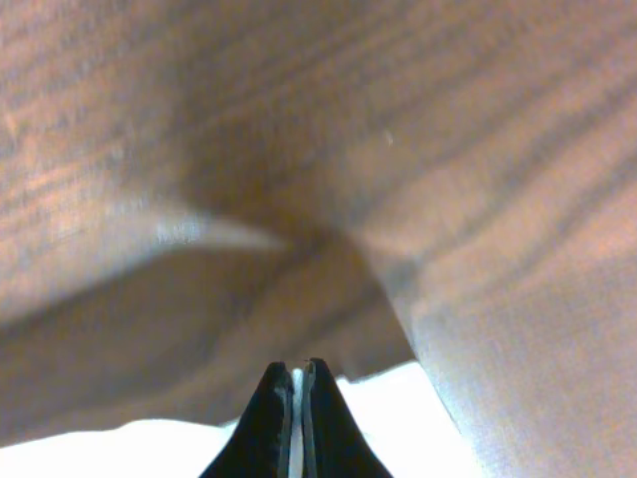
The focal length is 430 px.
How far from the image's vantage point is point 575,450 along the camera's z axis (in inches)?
6.23

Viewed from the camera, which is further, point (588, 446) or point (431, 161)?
point (588, 446)

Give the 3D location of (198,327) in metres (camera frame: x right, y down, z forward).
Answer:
(-0.038, 0.028, 0.135)

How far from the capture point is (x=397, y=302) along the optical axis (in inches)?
5.45

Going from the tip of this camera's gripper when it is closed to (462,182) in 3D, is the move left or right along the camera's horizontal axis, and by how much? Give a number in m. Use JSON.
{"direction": "right", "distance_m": 0.048}

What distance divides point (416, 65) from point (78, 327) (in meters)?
0.13

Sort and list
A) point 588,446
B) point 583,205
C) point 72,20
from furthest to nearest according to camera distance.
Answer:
point 588,446 > point 583,205 > point 72,20

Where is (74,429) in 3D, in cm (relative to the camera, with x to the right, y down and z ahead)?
(-8.2, 6.4, 14.0)

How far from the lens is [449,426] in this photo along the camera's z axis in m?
0.15

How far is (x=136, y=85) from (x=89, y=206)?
3.7 cm

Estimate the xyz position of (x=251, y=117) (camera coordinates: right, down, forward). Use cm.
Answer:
(-1.9, -3.4, 12.1)

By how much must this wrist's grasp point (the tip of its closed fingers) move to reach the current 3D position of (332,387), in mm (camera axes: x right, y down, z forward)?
(7, -7, -14)

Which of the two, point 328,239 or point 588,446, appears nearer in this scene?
point 328,239

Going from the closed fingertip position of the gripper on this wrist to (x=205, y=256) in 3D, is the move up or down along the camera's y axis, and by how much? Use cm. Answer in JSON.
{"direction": "up", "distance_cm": 2.9}

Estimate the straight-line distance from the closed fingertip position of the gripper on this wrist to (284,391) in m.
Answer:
0.02

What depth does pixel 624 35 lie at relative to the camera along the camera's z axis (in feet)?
0.41

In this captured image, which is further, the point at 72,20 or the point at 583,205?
the point at 583,205

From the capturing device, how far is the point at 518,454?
157 mm

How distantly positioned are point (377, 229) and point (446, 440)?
0.08 m

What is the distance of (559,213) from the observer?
13.6 centimetres

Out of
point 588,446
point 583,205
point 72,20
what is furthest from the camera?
point 588,446

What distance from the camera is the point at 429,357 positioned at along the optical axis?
144 mm

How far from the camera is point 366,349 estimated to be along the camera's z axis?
14.2 centimetres

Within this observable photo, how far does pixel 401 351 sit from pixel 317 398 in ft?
0.24

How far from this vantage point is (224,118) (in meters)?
0.12
